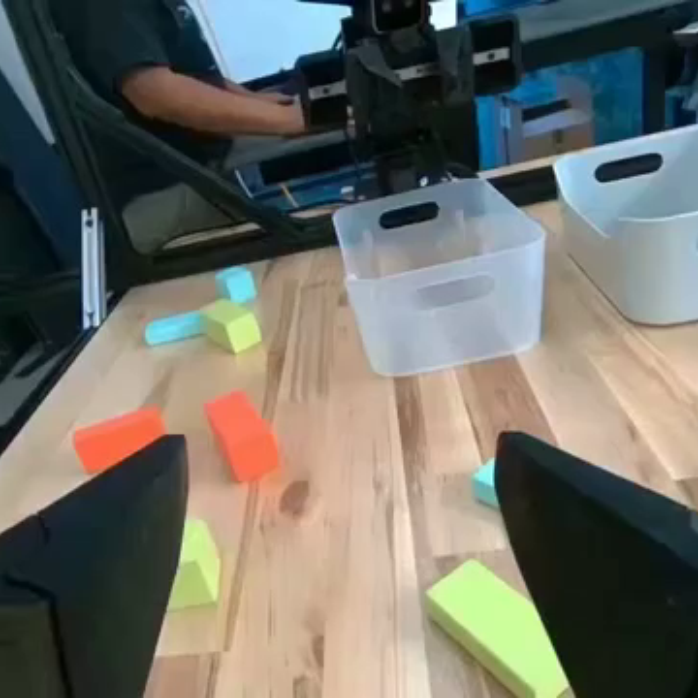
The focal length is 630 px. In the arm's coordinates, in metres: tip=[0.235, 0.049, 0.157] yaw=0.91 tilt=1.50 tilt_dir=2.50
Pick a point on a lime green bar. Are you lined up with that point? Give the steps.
Lime green bar: at (481, 611)
Where the gripper would land if lowered straight down: below the picture
Gap right in the picture ≈ 0.032 m
Gap up in the picture ≈ 0.099 m
Picture right, in the arm's axes = (cos(yaw), sin(yaw)) = (cos(0.91), sin(0.91)) = (0.614, 0.790)
Picture up, in the arm's axes = (-sin(yaw), cos(yaw)) = (-0.790, 0.614)
Move = gap right * picture right + gap up * picture up = 0.032 * (0.614, 0.790) + 0.099 * (-0.790, 0.614) = (-0.059, 0.086) m
New position = tip + move = (0.235, 0.049) + (-0.059, 0.086) = (0.176, 0.135) m
Length of the move = sqrt((-0.059)^2 + 0.086^2) = 0.104 m
Lined up (within 0.02 m)? 0.104 >= 0.02, so no
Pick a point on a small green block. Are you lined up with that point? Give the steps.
Small green block: at (196, 580)
Where the gripper would land if lowered straight down: below the picture
Gap right in the picture ≈ -0.097 m
Gap up in the picture ≈ 0.143 m
Picture right, in the arm's axes = (cos(yaw), sin(yaw)) = (cos(0.91), sin(0.91)) = (0.614, 0.790)
Picture up, in the arm's axes = (-sin(yaw), cos(yaw)) = (-0.790, 0.614)
Move = gap right * picture right + gap up * picture up = -0.097 * (0.614, 0.790) + 0.143 * (-0.790, 0.614) = (-0.173, 0.011) m
New position = tip + move = (0.235, 0.049) + (-0.173, 0.011) = (0.062, 0.060) m
Length of the move = sqrt((-0.173)^2 + 0.011^2) = 0.173 m
Lined up (within 0.02 m)? 0.173 >= 0.02, so no
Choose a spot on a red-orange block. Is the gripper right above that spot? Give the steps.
Red-orange block: at (111, 439)
Where the gripper would land if lowered straight down: below the picture
Gap right in the picture ≈ -0.175 m
Gap up in the picture ≈ 0.279 m
Picture right, in the arm's axes = (cos(yaw), sin(yaw)) = (cos(0.91), sin(0.91)) = (0.614, 0.790)
Picture up, in the arm's axes = (-sin(yaw), cos(yaw)) = (-0.790, 0.614)
Move = gap right * picture right + gap up * picture up = -0.175 * (0.614, 0.790) + 0.279 * (-0.790, 0.614) = (-0.328, 0.033) m
New position = tip + move = (0.235, 0.049) + (-0.328, 0.033) = (-0.093, 0.082) m
Length of the move = sqrt((-0.328)^2 + 0.033^2) = 0.330 m
Lined up (within 0.02 m)? 0.330 >= 0.02, so no
